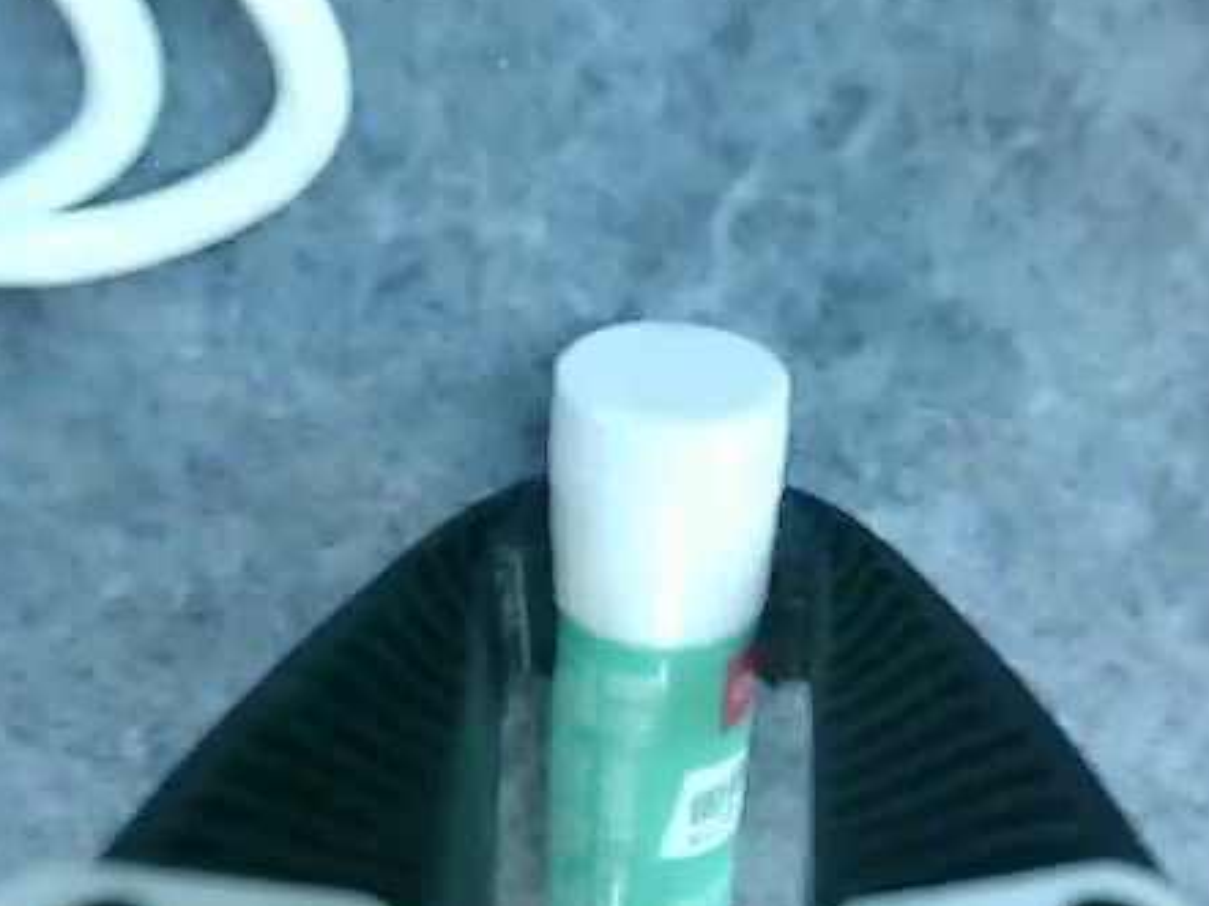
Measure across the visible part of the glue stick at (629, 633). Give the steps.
Actual span: about 1.8 cm
Endpoints: (559, 633), (753, 633)
Span in pixels = 753 - 559 = 194 px
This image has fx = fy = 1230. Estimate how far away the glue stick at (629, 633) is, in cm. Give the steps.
Distance from the camera = focal length * actual span / span in pixels = 1230 * 1.8 / 194 = 11.4 cm
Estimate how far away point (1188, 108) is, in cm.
10.7
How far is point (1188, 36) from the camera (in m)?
0.105
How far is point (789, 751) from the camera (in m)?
0.138
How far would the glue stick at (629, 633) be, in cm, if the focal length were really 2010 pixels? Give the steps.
Distance from the camera = focal length * actual span / span in pixels = 2010 * 1.8 / 194 = 18.6 cm
